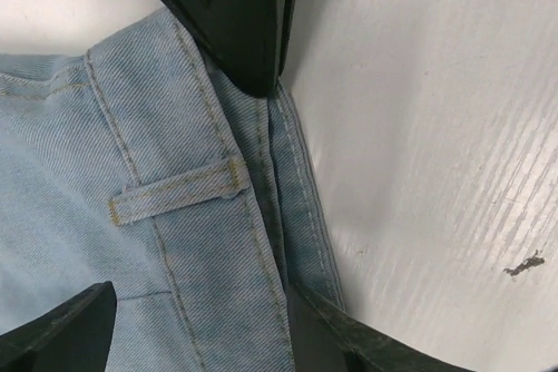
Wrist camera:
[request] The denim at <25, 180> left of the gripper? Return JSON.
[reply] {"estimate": true}
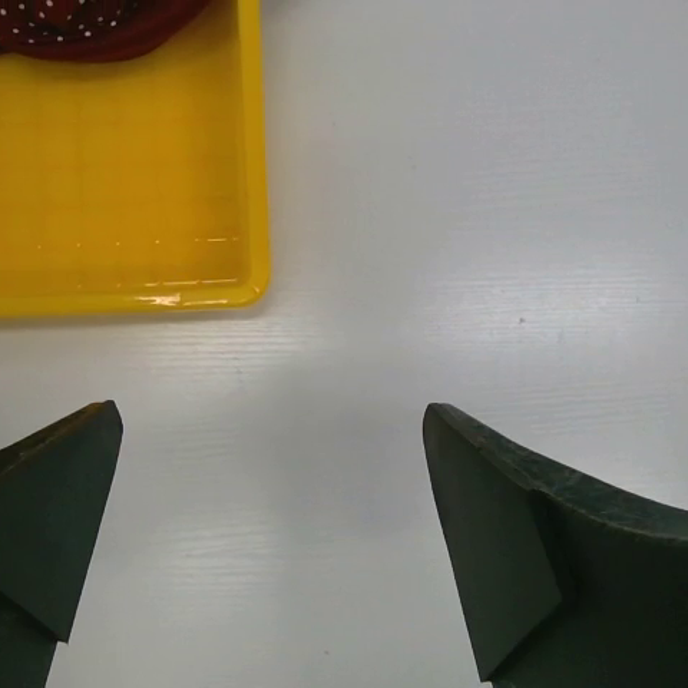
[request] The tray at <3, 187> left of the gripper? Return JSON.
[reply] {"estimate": true}
